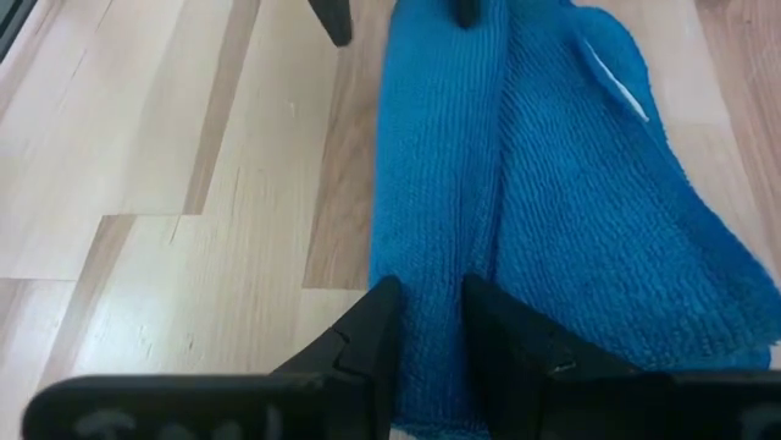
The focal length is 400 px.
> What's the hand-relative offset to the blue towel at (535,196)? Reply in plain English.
The arm brings its fingertips to the blue towel by translating the gripper 0.032 meters to the right, 0.022 meters up and 0.014 meters forward.
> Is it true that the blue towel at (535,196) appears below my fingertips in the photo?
No.
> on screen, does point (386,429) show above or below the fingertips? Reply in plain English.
In the photo, point (386,429) is below the fingertips.
